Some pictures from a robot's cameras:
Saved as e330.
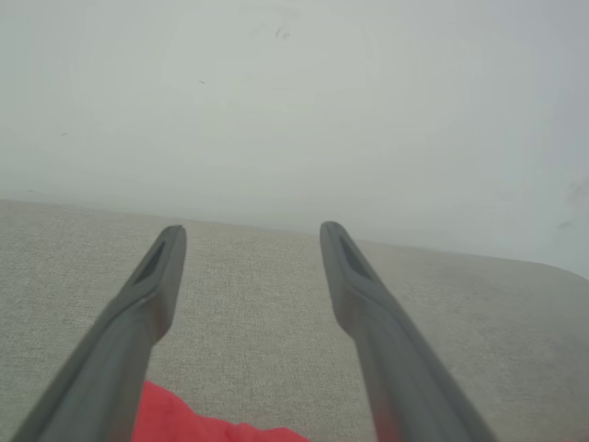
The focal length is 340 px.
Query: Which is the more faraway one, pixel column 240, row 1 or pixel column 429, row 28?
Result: pixel column 429, row 28
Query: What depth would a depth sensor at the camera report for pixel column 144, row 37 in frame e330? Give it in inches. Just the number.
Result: 18.6
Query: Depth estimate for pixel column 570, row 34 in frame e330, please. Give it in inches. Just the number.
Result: 23.7
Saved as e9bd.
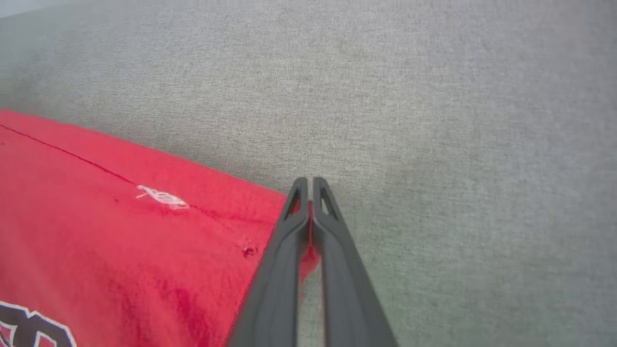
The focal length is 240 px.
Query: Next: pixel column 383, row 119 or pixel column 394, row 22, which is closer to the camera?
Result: pixel column 383, row 119
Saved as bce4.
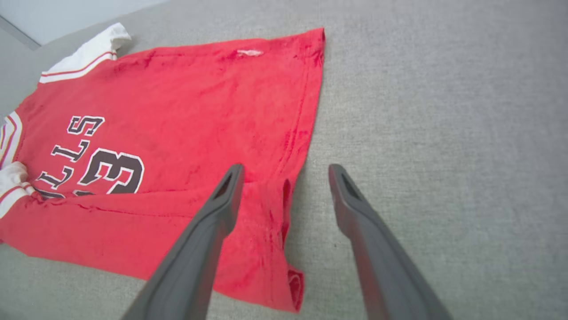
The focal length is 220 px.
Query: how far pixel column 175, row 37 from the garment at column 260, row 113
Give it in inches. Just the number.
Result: 8.0
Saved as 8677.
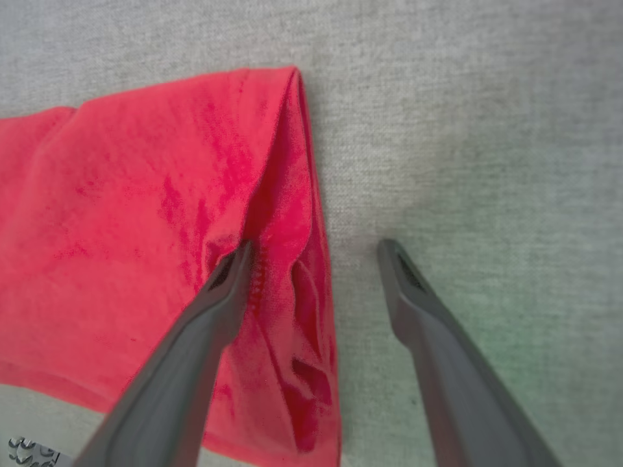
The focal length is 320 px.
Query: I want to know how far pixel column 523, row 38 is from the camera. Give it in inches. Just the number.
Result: 3.2
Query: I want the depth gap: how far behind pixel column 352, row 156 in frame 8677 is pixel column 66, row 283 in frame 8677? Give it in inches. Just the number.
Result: 1.6
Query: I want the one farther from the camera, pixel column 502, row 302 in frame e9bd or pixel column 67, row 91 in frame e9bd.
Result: pixel column 67, row 91 in frame e9bd
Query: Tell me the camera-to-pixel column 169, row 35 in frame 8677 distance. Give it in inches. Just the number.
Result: 4.3
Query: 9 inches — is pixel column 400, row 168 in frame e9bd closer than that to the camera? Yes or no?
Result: Yes
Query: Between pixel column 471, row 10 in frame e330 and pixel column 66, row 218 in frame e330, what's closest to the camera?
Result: pixel column 66, row 218 in frame e330
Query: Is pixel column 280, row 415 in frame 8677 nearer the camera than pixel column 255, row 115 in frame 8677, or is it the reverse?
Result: pixel column 255, row 115 in frame 8677
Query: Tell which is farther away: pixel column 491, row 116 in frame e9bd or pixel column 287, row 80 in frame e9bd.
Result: pixel column 287, row 80 in frame e9bd
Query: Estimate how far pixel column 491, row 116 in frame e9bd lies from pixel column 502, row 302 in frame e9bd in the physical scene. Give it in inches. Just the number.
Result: 4.3
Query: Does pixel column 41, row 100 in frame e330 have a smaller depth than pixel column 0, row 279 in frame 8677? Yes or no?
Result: No
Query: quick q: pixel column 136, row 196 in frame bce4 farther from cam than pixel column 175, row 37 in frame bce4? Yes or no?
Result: No
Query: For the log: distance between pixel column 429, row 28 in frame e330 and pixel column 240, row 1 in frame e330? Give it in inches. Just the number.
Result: 12.0
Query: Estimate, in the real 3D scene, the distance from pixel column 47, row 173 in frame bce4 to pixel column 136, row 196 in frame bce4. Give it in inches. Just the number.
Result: 5.7
